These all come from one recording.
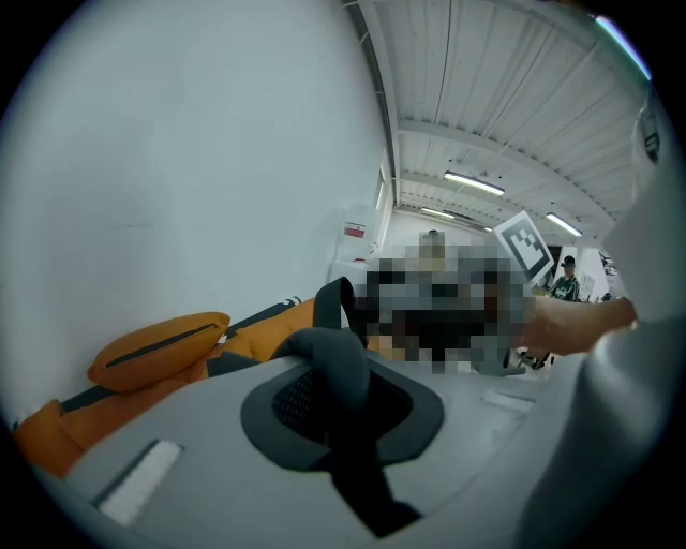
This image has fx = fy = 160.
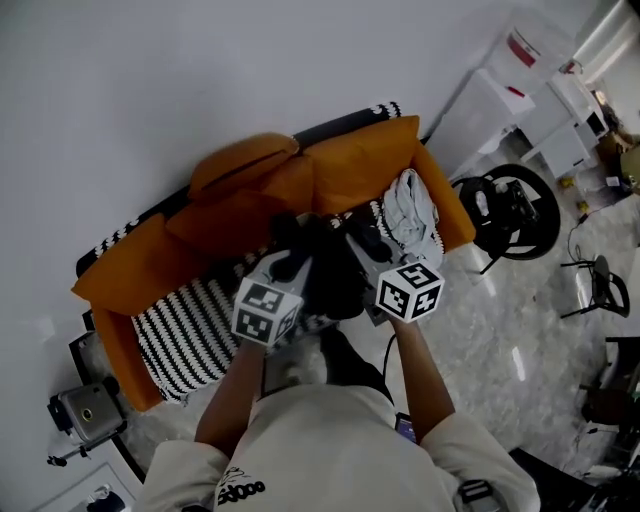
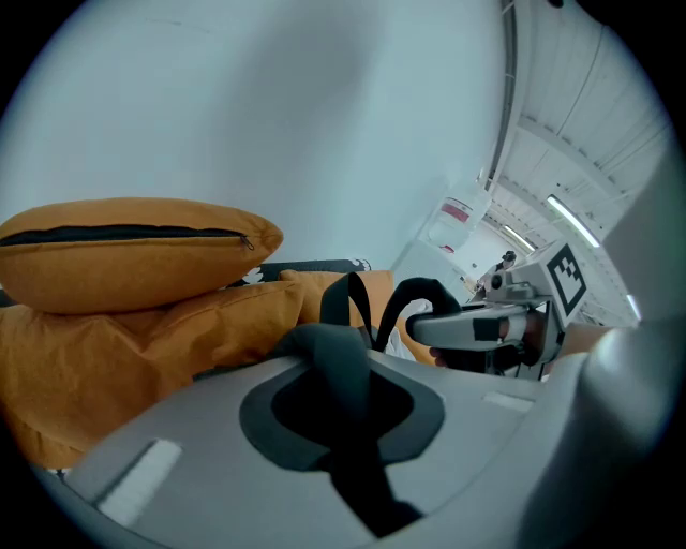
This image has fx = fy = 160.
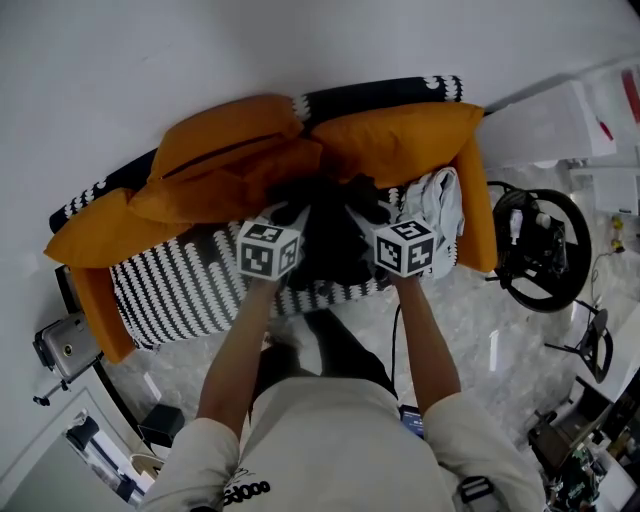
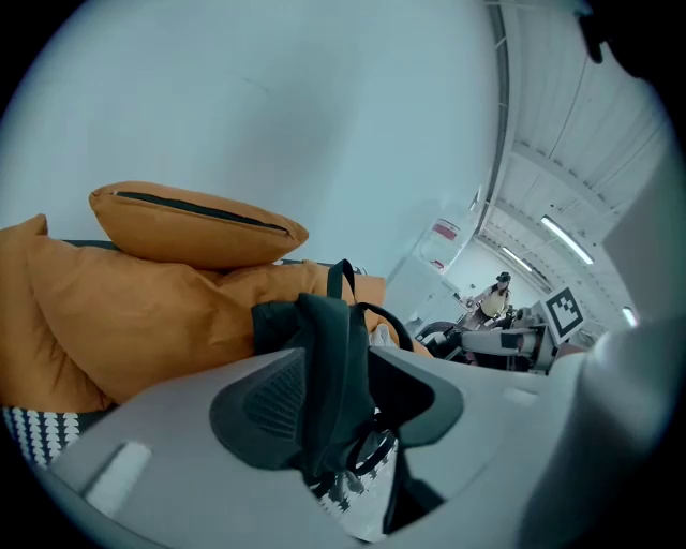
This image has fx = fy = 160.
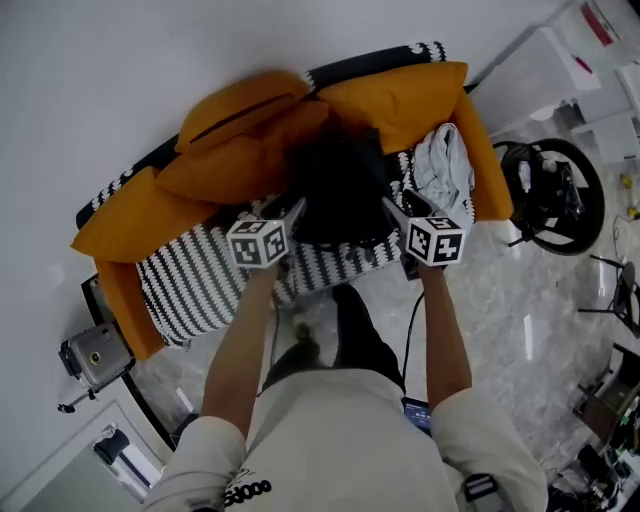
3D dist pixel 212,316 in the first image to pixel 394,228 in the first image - 6181 millimeters
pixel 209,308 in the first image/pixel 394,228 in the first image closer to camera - Pixel 209,308 in the first image
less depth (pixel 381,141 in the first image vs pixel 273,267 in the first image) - Pixel 273,267 in the first image
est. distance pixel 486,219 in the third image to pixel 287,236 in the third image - 6686 millimeters
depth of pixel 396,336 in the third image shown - 571 millimeters
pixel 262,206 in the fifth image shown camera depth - 357 millimeters
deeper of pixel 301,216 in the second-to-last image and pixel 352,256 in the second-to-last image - Pixel 352,256 in the second-to-last image
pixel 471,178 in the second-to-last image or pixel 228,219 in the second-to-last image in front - Pixel 228,219 in the second-to-last image
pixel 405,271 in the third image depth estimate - 1033 millimeters
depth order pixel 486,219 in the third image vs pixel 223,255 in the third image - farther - Pixel 486,219 in the third image
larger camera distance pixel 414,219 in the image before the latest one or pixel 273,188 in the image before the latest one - Pixel 414,219 in the image before the latest one
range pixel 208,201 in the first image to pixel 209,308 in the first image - 341 millimeters
